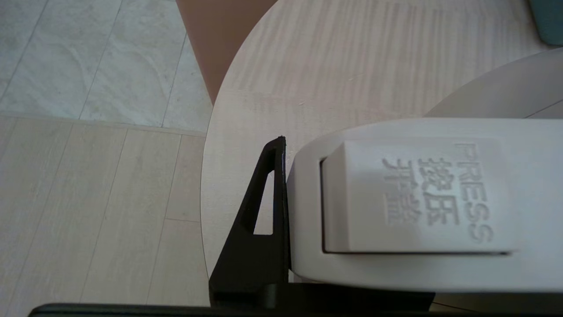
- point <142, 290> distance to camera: 93.3 cm
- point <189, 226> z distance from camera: 99.2 cm
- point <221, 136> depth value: 24.3 cm
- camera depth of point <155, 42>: 121.5 cm
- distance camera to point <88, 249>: 96.1 cm
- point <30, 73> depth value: 114.3 cm
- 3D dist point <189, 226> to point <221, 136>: 83.4 cm
